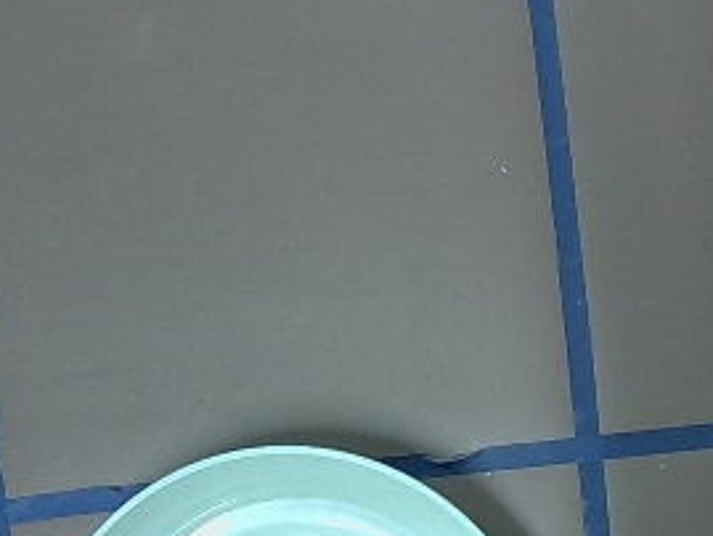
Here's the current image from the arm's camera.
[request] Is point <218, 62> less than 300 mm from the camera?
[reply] no
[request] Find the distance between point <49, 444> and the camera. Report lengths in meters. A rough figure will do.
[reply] 0.52 m
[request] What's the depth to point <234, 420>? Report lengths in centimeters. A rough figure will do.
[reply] 50 cm
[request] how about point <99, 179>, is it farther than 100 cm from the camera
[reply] no
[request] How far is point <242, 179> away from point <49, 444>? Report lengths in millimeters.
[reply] 131 mm
